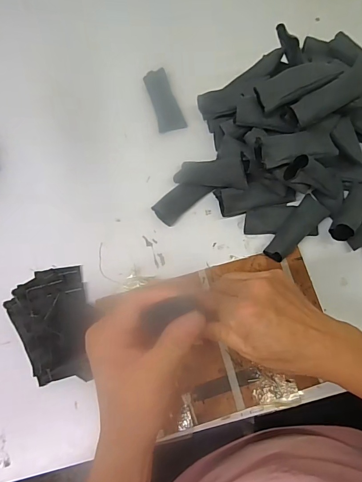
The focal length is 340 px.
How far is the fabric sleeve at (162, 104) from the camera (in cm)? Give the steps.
Edges: (154, 70), (174, 131)
True size ≈ 10.0 cm
Size in the image = sqrt((174 - 154)^2 + (131 - 70)^2) = 64 px
Depth = focal length * true size / size in the image = 340 * 10.0 / 64 = 53.1 cm
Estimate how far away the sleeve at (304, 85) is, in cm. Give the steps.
Edges: (260, 104), (341, 63)
True size ≈ 11.1 cm
Size in the image = sqrt((341 - 260)^2 + (104 - 63)^2) = 91 px
Depth = focal length * true size / size in the image = 340 * 11.1 / 91 = 41.5 cm
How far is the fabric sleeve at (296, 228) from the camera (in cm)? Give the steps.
Edges: (319, 202), (267, 256)
True size ≈ 10.0 cm
Size in the image = sqrt((319 - 267)^2 + (256 - 202)^2) = 75 px
Depth = focal length * true size / size in the image = 340 * 10.0 / 75 = 45.3 cm
